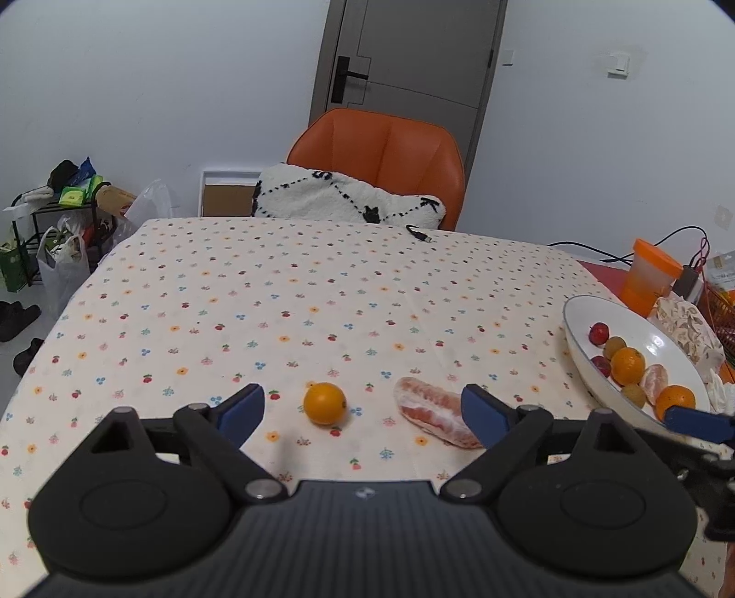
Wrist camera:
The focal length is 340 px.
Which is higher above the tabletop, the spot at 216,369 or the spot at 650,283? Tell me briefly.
It's the spot at 650,283.
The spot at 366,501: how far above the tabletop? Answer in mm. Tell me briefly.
Its height is 109 millimeters.
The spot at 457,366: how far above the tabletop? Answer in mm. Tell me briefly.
Its height is 0 millimeters.
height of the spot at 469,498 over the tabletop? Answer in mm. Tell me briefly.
It's 111 millimeters up.
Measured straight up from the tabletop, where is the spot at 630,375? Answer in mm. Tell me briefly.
Its height is 25 millimeters.
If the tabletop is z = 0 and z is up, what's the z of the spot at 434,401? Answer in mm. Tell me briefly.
Its height is 17 millimeters.
